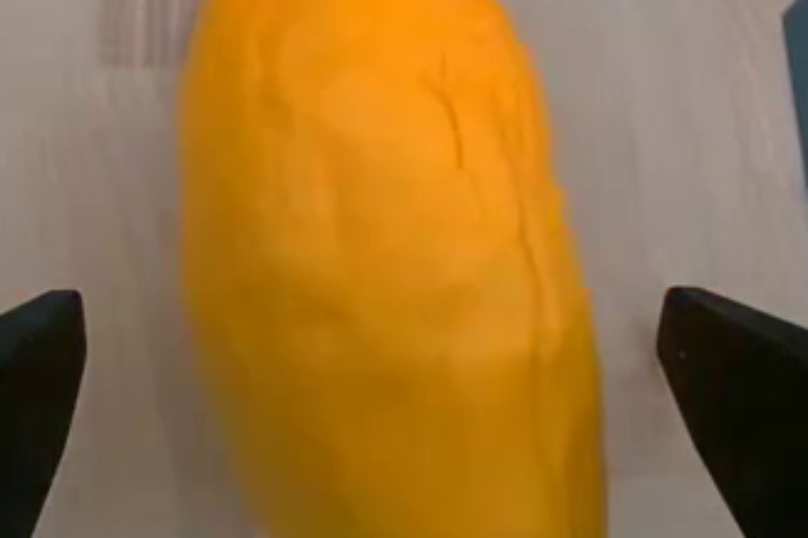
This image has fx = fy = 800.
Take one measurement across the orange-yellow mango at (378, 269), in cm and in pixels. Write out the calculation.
Real span ≈ 4.7 cm
Edges: (186, 308), (568, 232)
Apparent span = √((568 − 186)² + (308 − 232)²) = 389 px
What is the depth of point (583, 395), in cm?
9.0
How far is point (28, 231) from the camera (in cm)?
14.1
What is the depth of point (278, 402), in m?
0.090
